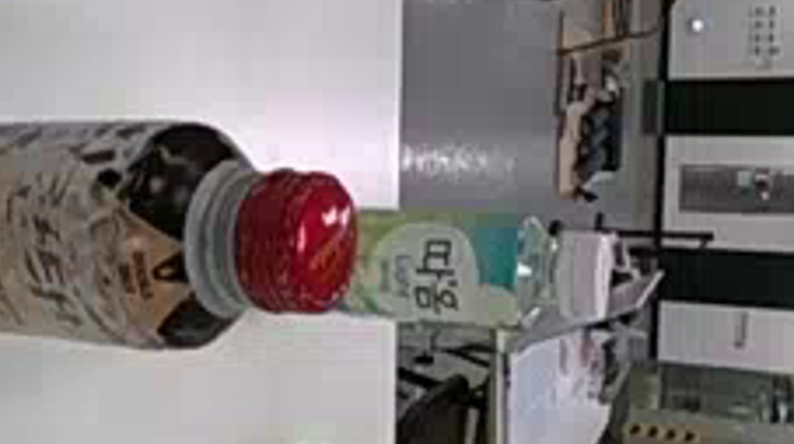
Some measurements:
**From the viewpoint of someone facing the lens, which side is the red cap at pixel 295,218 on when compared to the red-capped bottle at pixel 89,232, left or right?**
left

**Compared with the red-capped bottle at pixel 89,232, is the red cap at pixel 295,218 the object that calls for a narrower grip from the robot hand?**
yes

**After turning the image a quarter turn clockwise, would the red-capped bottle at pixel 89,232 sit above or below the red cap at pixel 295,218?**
above

